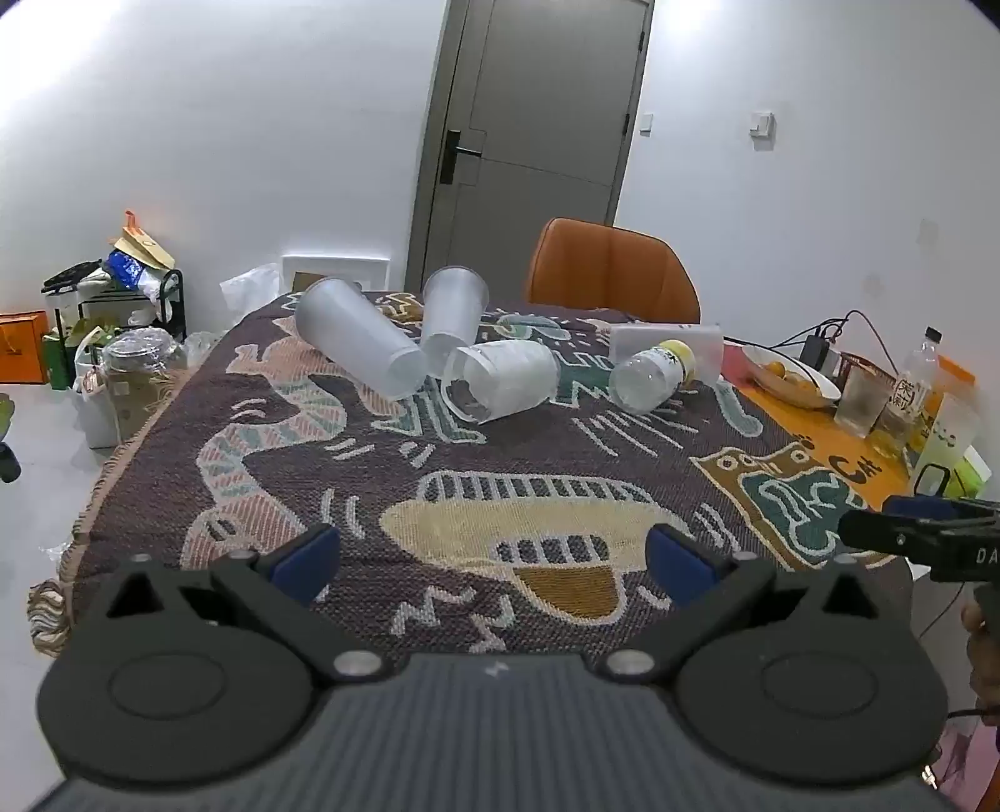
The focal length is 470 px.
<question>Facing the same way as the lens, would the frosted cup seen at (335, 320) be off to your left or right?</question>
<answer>Left.</answer>
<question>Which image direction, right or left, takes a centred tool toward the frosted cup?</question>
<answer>Left.</answer>
